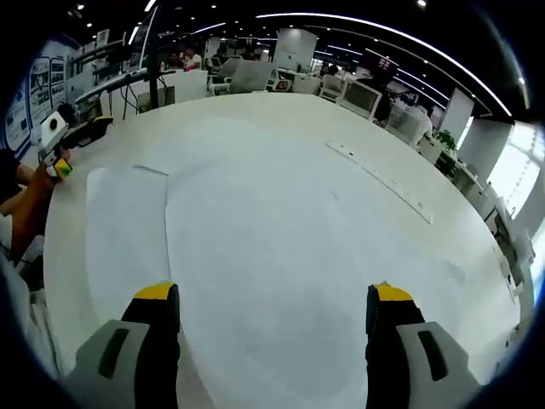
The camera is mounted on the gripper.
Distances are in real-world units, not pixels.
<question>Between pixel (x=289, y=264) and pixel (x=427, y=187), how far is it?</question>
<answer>Roughly 481 millimeters</answer>
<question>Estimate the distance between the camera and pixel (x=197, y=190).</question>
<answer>Roughly 204 millimeters</answer>
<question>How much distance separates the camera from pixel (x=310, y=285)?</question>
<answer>Roughly 147 millimeters</answer>
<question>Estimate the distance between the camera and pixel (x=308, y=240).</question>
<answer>Roughly 182 millimeters</answer>
